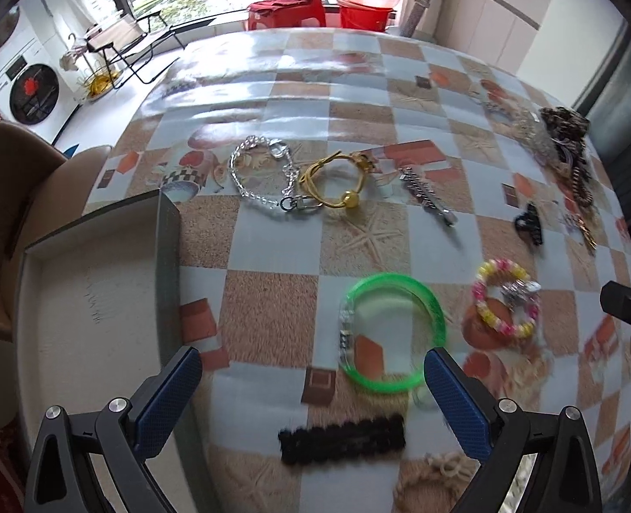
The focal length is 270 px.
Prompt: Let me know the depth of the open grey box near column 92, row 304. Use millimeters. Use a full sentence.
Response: From the viewpoint of this photo, the open grey box near column 92, row 304 is 170 millimeters away.

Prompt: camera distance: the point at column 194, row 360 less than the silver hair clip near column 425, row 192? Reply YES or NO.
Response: YES.

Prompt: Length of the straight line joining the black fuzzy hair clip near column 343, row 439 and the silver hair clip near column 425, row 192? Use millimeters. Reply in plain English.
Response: Straight-line distance, the black fuzzy hair clip near column 343, row 439 to the silver hair clip near column 425, row 192: 194 millimeters.

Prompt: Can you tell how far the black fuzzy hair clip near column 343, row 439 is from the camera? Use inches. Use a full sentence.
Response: The distance between the lens and the black fuzzy hair clip near column 343, row 439 is 5.5 inches.

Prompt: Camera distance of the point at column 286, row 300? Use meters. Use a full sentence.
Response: The z-distance from the camera to the point at column 286, row 300 is 0.180 meters.

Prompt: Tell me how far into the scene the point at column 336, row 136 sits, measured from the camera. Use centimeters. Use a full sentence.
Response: Measured from the camera, the point at column 336, row 136 is 23.3 centimeters away.

